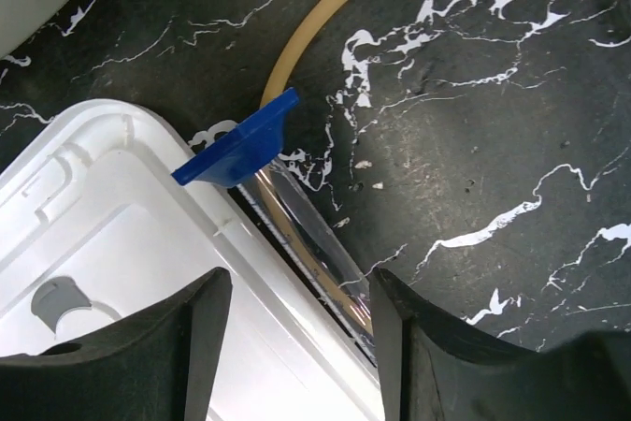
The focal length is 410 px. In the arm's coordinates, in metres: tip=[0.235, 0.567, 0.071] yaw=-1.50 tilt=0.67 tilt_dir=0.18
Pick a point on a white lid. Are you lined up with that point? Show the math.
White lid: pixel (85, 217)
Spot straight below the gripper: (308, 248)
Gap right in the image ≈ -0.106 m
Gap up in the image ≈ 0.015 m
Image right, in the arm's axes = (cos(yaw), sin(yaw)) = (cos(-1.50), sin(-1.50)) = (0.071, -0.997)
Image up, in the arm's axes = (-sin(yaw), cos(yaw)) = (0.997, 0.071)
Move = gap right × image right + gap up × image up = -0.106 × (0.071, -0.997) + 0.015 × (0.997, 0.071) = (0.007, 0.107) m
New position = tip + move = (0.235, 0.567) + (0.007, 0.107) = (0.242, 0.674) m
Distance to move = √(0.007² + 0.107²) = 0.107 m
Lined up (within 0.02 m)? 0.107 ≥ 0.02, so no
